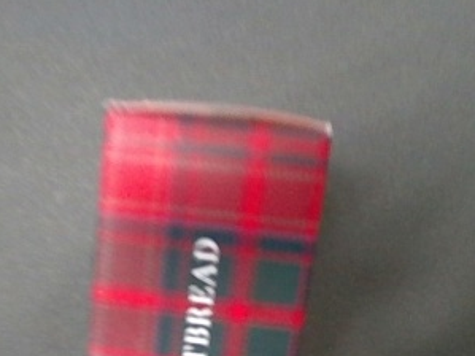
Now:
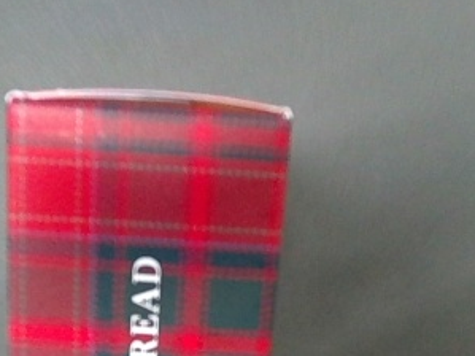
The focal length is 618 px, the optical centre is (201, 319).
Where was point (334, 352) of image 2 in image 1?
[367, 327]
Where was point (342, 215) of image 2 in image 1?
[366, 160]
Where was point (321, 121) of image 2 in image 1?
[333, 48]
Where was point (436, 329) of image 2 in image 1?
out of view
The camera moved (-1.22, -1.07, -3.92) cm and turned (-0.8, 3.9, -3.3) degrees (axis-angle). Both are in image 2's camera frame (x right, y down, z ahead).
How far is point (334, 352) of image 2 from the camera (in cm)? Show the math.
Match in image 1: (367, 327)
Lens distortion: small
With the camera's turn undone = (367, 327) rotated by (0.8, -3.9, 3.3) degrees = (322, 327)
Disparity in y = 327 − 352 = -25 px
Pixels from centre = 327 − 319 = 8 px
Depth = (focal length × move down − pixels from centre × move ahead) ÷ disparity = (618 × (-1.07) − 8 × (-3.92)) ÷ (-25) = (-661.26 − (-31.36)) ÷ (-25) = -629.9 ÷ (-25) = 25.2 cm
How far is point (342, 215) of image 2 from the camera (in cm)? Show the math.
Match in image 1: (366, 160)
Lens distortion: small
With the camera's turn undone = (366, 160) rotated by (0.8, -3.9, 3.3) degrees = (331, 162)
Disparity in y = 162 − 215 = -53 px
Pixels from centre = 162 − 319 = -157 px
Depth = (focal length × move down − pixels from centre × move ahead) ÷ disparity = (618 × (-1.07) − (-157) × (-3.92)) ÷ (-53) = (-661.26 − 615.44) ÷ (-53) = -1276.7 ÷ (-53) = 24.1 cm
